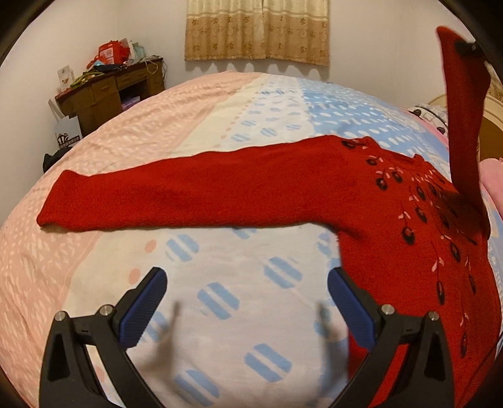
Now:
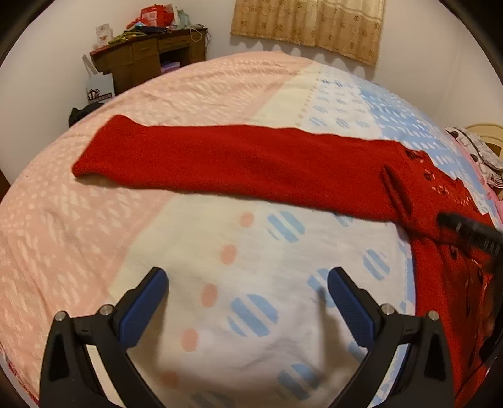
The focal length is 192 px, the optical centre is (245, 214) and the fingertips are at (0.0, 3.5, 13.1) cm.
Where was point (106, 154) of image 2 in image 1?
[59, 206]
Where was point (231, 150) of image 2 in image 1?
[148, 187]
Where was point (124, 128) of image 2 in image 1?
[71, 181]
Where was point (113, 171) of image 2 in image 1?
[64, 219]
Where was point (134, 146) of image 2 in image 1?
[78, 196]
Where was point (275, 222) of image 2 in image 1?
[172, 245]
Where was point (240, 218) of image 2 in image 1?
[145, 245]
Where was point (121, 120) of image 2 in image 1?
[69, 174]
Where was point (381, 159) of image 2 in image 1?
[306, 159]
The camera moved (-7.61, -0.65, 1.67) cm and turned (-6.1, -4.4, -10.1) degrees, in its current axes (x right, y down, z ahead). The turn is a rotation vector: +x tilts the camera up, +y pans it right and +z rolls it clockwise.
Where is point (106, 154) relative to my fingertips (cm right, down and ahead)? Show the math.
In image 1: (59, 206)
Lens distortion: too large to triangulate
Depth by eye ≈ 15.5 cm
Right of the camera ≈ -14.5 cm
Down from the camera ≈ -6.2 cm
From the fingertips = (right, down, depth) - fingertips = (-14.5, -6.2, 15.5) - (0.0, 3.5, 13.1) = (-14.5, -9.7, 2.4) cm
Between the fingers? no
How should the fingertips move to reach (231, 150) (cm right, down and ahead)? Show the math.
In image 1: (148, 187)
Lens distortion: too large to triangulate
Depth by eye ≈ 18.0 cm
Right of the camera ≈ -1.3 cm
Down from the camera ≈ -6.2 cm
From the fingertips = (right, down, depth) - fingertips = (-1.3, -6.2, 18.0) - (0.0, 3.5, 13.1) = (-1.3, -9.7, 4.9) cm
Between the fingers? no
